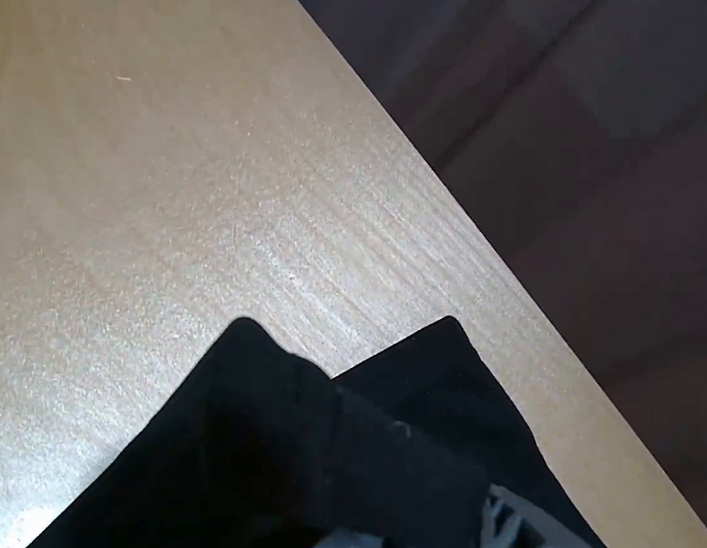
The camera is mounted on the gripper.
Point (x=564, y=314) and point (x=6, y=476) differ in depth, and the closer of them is point (x=6, y=476).
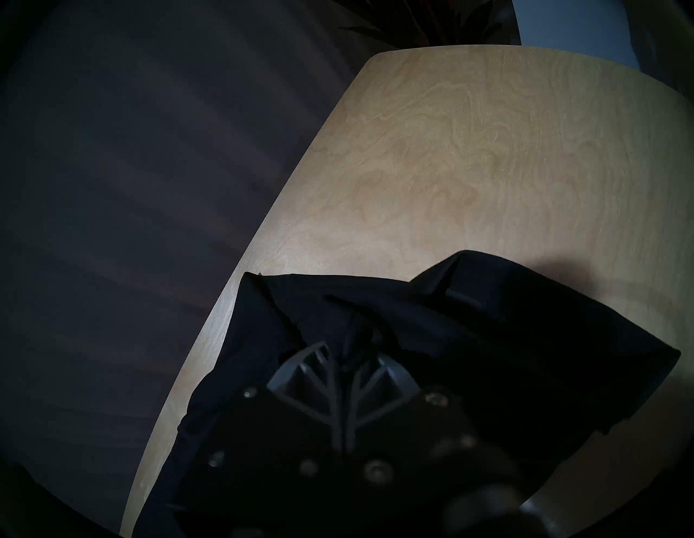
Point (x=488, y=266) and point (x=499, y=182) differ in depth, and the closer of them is point (x=488, y=266).
